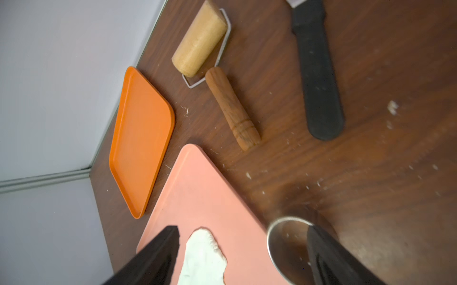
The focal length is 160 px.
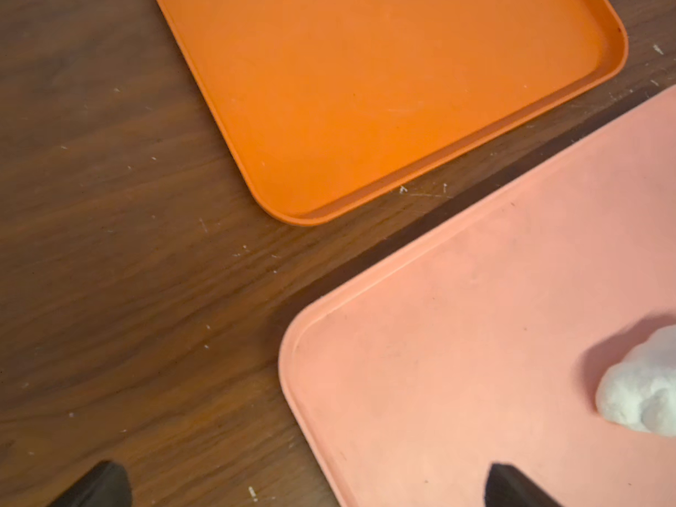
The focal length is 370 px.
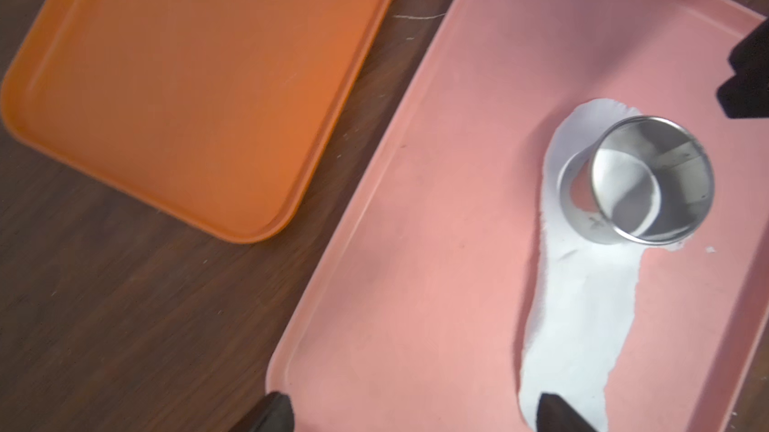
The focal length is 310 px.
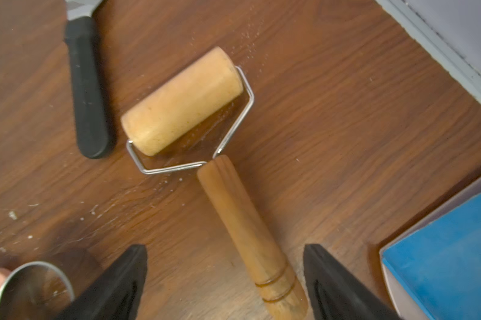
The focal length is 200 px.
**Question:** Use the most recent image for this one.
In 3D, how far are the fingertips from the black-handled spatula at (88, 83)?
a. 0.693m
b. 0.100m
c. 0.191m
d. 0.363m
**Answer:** c

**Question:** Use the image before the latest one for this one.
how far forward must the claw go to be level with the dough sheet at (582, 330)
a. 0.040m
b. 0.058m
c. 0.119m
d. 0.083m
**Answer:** d

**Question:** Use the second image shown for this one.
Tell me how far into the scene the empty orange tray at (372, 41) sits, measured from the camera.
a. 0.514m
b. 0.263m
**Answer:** b

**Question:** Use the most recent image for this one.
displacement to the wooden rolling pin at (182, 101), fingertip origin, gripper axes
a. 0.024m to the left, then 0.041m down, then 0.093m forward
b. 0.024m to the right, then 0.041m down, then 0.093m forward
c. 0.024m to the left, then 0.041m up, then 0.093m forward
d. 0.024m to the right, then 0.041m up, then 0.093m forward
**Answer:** c

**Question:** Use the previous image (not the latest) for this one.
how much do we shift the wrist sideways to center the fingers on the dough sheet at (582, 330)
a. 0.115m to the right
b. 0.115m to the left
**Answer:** a

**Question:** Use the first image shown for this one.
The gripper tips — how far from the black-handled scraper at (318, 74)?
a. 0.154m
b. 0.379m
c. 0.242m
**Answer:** a

